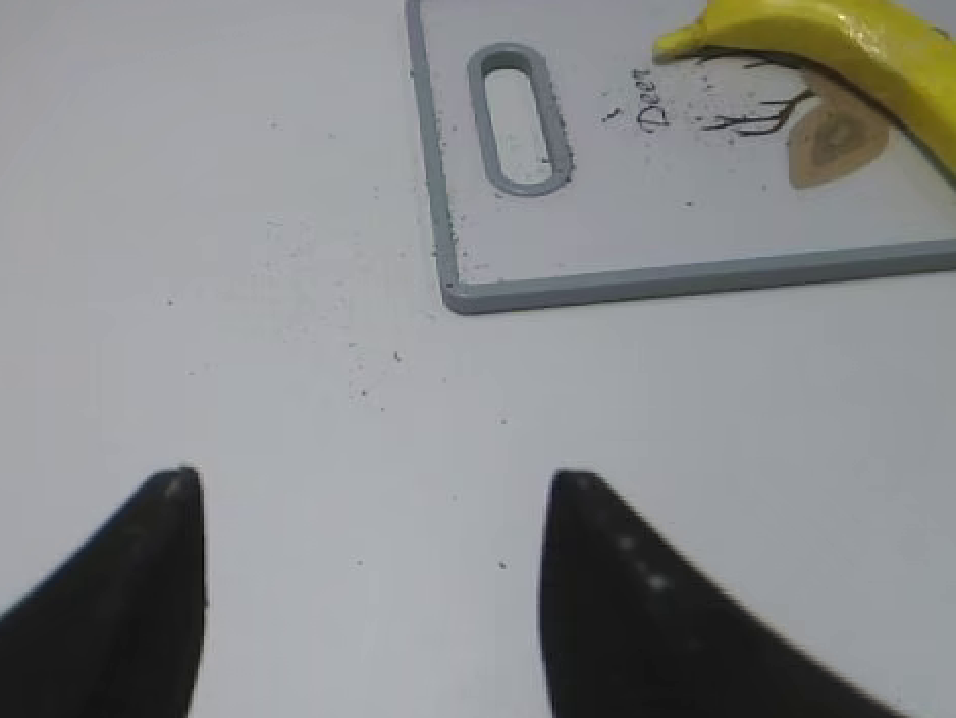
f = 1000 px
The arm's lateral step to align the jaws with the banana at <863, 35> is 22.8 cm to the right.
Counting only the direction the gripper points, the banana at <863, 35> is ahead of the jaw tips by 37.1 cm.
